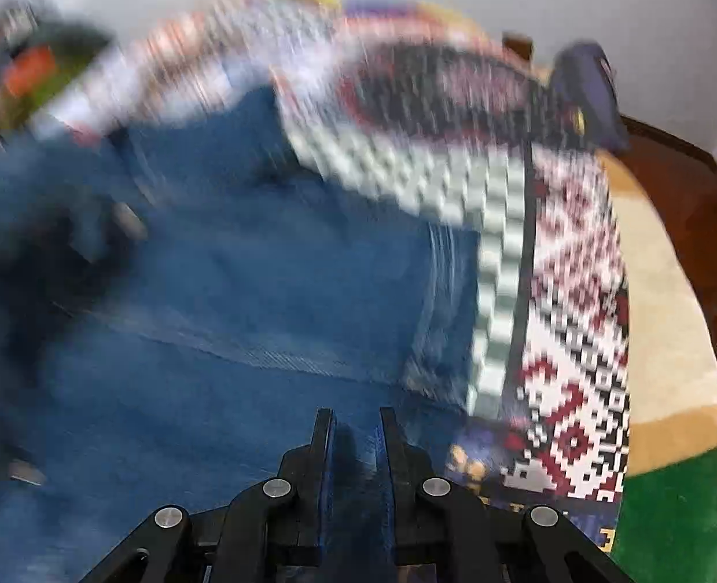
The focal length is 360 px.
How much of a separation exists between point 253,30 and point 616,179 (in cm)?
54.0

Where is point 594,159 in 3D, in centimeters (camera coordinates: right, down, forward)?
(20.2, -11.9, 24.4)

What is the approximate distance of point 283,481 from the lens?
0.241 feet

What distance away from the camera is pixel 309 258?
0.206 metres

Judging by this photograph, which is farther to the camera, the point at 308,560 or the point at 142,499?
the point at 142,499

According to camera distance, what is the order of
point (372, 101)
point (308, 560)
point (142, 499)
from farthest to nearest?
point (372, 101) > point (142, 499) > point (308, 560)

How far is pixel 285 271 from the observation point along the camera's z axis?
203mm

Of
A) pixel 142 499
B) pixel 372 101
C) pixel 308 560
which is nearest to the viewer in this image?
pixel 308 560

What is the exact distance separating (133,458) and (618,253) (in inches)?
12.28

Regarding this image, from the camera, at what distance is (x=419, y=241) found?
0.204 metres

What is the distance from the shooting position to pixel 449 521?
0.060 metres

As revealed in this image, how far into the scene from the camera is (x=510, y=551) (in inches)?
2.21

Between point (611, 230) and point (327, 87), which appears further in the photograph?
point (327, 87)

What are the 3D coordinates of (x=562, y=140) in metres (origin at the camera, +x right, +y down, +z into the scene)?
(0.184, -0.142, 0.267)

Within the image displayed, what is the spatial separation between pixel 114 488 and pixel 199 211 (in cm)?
18.4

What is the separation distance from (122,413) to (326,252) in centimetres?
14.8

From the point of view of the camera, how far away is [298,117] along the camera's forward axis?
282mm

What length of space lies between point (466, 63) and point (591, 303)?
12.41 inches

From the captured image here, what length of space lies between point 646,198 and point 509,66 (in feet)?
0.751

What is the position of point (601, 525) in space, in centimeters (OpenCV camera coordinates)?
(11.7, 10.7, 11.1)

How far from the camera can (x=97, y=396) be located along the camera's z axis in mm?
159

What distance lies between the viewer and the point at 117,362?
173 millimetres

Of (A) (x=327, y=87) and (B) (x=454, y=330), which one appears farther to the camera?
(A) (x=327, y=87)
